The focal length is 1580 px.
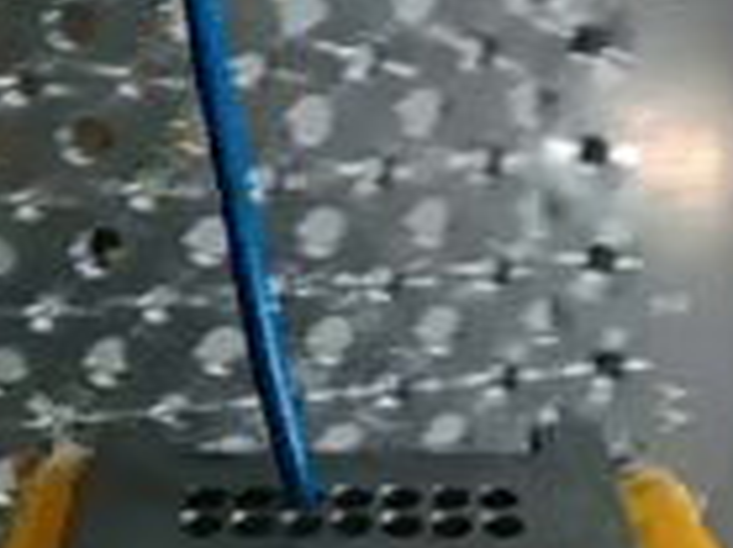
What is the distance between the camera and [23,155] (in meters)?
0.28

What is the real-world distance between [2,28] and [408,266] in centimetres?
8.2

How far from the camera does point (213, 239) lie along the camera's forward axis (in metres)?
0.28

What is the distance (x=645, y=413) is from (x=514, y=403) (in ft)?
0.08

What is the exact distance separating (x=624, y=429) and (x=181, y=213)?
0.09m

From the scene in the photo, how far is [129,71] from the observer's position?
0.904 ft

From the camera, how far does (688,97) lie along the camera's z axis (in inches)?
11.36

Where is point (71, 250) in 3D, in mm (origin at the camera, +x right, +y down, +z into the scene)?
(-52, -4, 279)

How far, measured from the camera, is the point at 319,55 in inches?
10.99

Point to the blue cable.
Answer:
(218, 76)

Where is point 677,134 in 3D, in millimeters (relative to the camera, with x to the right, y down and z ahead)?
(56, -25, 289)

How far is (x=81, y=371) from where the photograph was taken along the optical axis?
0.925 feet

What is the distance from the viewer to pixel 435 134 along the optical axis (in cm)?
28.4

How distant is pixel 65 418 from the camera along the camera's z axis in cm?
28.3
